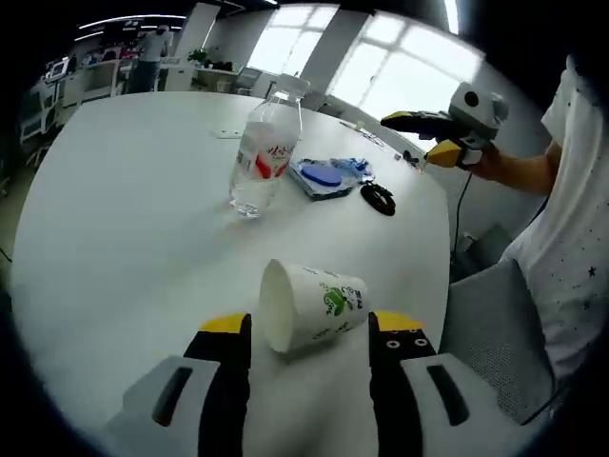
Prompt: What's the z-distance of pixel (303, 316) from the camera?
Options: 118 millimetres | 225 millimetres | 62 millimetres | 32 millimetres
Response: 118 millimetres

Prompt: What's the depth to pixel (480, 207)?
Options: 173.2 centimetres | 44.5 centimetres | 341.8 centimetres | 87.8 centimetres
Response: 173.2 centimetres

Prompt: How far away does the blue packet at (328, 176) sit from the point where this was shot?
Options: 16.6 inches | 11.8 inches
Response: 16.6 inches

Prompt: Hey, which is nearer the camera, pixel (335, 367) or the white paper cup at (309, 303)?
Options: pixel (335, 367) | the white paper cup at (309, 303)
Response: the white paper cup at (309, 303)

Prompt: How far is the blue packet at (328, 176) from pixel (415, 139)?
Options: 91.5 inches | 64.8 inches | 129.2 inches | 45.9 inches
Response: 91.5 inches

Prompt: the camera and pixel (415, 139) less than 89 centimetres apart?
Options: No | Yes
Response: No

